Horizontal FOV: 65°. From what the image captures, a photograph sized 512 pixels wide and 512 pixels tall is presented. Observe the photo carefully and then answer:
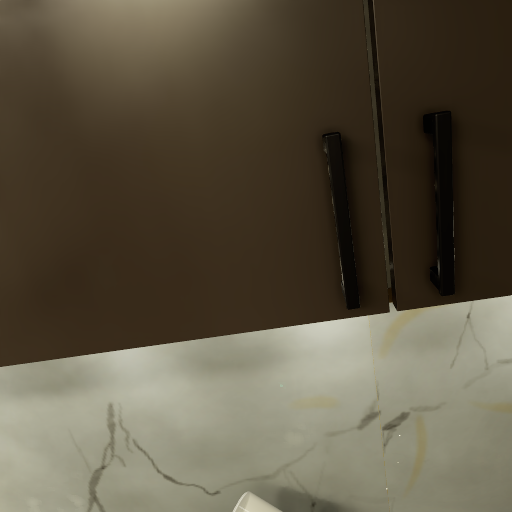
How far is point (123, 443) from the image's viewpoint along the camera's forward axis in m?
0.82

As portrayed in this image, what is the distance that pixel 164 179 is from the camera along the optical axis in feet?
1.24

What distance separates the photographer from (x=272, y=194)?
377 mm

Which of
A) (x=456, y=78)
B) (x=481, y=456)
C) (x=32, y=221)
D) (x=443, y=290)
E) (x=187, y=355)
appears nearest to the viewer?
(x=456, y=78)

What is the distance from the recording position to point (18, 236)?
407mm

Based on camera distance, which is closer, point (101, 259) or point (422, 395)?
point (101, 259)

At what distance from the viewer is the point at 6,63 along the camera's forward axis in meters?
0.35

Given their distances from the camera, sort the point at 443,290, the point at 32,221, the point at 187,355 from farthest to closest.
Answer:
the point at 187,355 → the point at 32,221 → the point at 443,290

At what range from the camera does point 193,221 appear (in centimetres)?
39.1

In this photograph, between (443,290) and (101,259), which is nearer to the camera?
(443,290)

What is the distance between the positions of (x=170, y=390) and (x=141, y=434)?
13.1 centimetres

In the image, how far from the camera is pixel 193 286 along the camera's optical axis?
417 millimetres

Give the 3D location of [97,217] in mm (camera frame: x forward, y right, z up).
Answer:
(395, -156, 38)

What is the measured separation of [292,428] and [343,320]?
0.26 m

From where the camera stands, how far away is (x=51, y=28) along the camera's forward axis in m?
0.34

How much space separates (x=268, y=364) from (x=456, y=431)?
1.265 ft

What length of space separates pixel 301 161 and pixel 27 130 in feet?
0.83

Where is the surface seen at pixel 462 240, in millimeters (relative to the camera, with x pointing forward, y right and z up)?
(384, 198, 15)

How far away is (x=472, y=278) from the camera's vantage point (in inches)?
15.64

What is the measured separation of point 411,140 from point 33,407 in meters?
0.83

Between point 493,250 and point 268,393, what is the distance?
49.6 centimetres

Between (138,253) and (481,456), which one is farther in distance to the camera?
(481,456)

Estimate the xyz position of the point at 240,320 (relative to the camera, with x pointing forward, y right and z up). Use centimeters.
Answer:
(42.8, -1.7, -6.9)
